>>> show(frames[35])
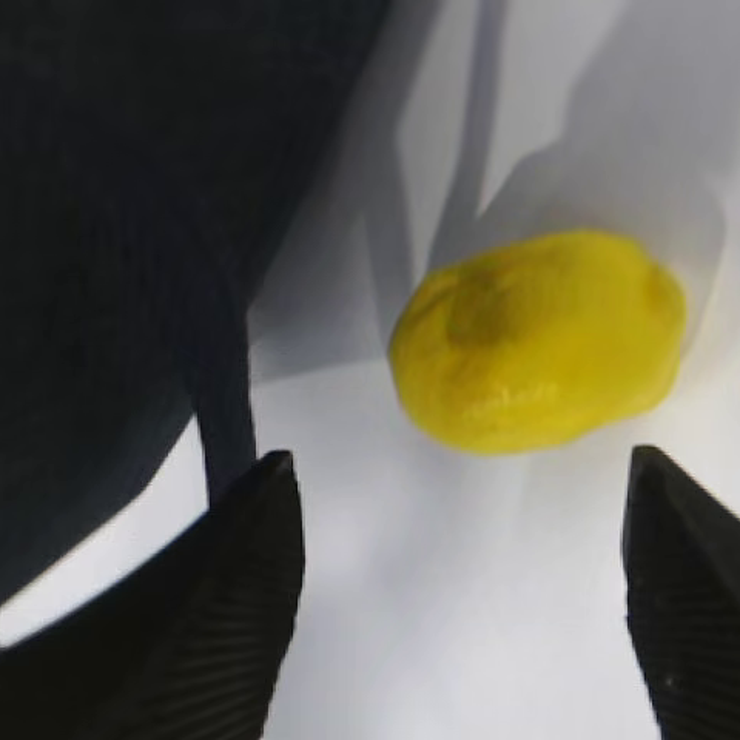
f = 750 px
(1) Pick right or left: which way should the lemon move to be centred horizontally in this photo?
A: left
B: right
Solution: A: left
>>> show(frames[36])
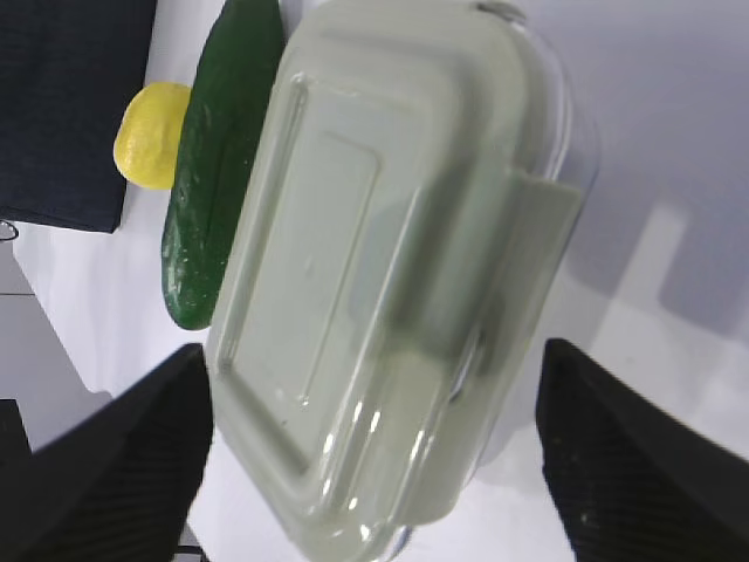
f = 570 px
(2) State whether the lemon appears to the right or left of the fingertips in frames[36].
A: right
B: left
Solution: B: left
